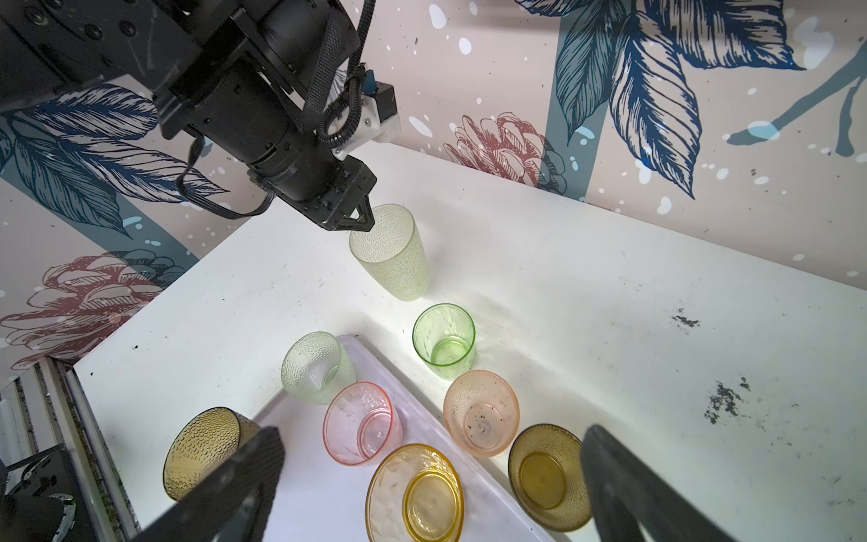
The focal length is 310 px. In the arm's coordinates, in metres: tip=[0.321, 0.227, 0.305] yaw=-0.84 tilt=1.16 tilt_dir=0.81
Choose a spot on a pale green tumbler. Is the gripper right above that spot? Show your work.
Pale green tumbler: pixel (444, 332)
Where the gripper would land: (478, 504)
Offset right in the picture ≈ -0.027 m
Offset up in the picture ≈ 0.177 m
Picture right, in the arm's axes = (cos(yaw), sin(yaw)) = (cos(-0.84), sin(-0.84)) = (0.667, -0.745)
Picture up, in the arm's axes = (-sin(yaw), cos(yaw)) = (0.745, 0.667)
Move = offset right * picture right + offset up * picture up = -0.027 * (0.667, -0.745) + 0.177 * (0.745, 0.667) = (0.114, 0.138) m
Goal = tip + move = (0.321, 0.227) + (0.114, 0.138) = (0.435, 0.365) m
Length of the move = sqrt(0.114^2 + 0.138^2) = 0.179 m
Lined up (within 0.02 m)? 0.179 >= 0.02, so no
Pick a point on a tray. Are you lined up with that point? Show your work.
Tray: pixel (317, 511)
Where the gripper would land: (478, 504)
Offset right in the picture ≈ -0.178 m
Offset up in the picture ≈ -0.003 m
Picture right, in the arm's axes = (cos(yaw), sin(yaw)) = (cos(-0.84), sin(-0.84)) = (0.667, -0.745)
Picture up, in the arm's axes = (-sin(yaw), cos(yaw)) = (0.745, 0.667)
Move = offset right * picture right + offset up * picture up = -0.178 * (0.667, -0.745) + (-0.003) * (0.745, 0.667) = (-0.121, 0.131) m
Goal = tip + move = (0.321, 0.227) + (-0.121, 0.131) = (0.200, 0.358) m
Length of the move = sqrt((-0.121)^2 + 0.131^2) = 0.178 m
Lined up (within 0.02 m)? 0.178 >= 0.02, so no
